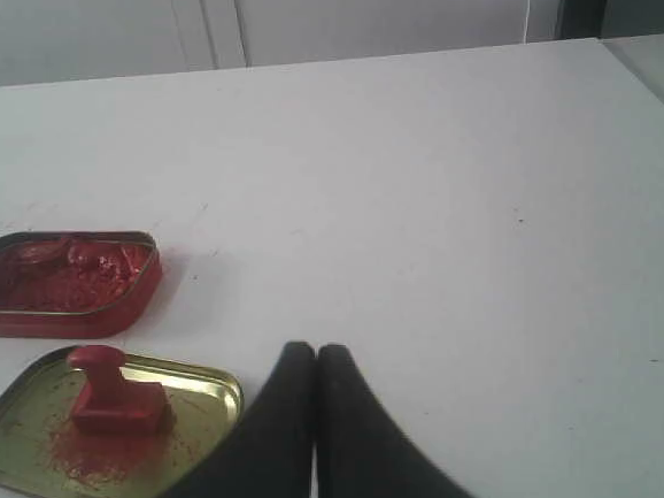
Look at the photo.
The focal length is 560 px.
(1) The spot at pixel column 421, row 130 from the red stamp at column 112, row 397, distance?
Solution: approximately 0.337m
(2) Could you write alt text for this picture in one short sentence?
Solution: A dark gripper over a white table, with a red stamp on a gold-colored tray and a red container at the left.
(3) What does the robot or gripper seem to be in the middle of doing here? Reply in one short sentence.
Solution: It seems to be working on a stamping task, though nothing has been stamped on the table yet.
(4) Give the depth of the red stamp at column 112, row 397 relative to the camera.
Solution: approximately 0.291m
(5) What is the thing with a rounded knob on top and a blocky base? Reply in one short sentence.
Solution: It looks like a red hand stamp.
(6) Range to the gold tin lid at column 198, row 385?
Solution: approximately 0.305m
